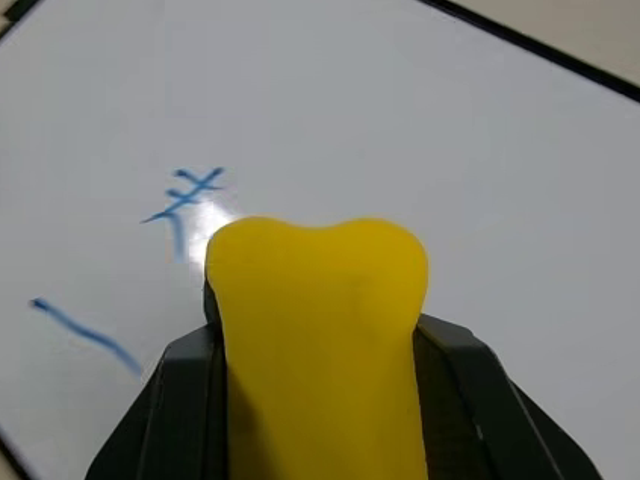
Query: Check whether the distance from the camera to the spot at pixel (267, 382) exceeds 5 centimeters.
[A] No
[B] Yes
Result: B
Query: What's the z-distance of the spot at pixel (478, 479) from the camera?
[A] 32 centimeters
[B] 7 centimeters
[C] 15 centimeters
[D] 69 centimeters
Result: B
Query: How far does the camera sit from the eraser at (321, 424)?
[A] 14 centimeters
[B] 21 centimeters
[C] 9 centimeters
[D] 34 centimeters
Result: C
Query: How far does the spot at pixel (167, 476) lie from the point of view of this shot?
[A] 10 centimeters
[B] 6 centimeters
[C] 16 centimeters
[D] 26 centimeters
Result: B
